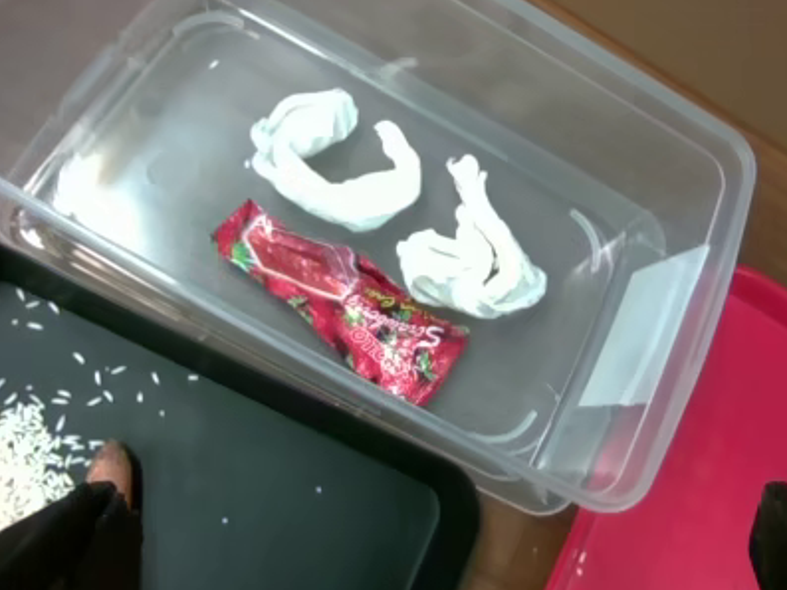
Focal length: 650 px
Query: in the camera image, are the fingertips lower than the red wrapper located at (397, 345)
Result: yes
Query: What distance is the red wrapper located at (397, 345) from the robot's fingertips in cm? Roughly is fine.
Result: 23 centimeters
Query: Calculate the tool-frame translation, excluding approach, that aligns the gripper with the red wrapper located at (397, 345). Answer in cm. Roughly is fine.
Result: left 2 centimeters and down 9 centimeters
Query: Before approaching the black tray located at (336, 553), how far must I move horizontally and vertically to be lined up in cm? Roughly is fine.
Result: left 5 centimeters and down 17 centimeters
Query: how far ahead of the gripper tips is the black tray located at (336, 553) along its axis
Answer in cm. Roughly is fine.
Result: 15 centimeters
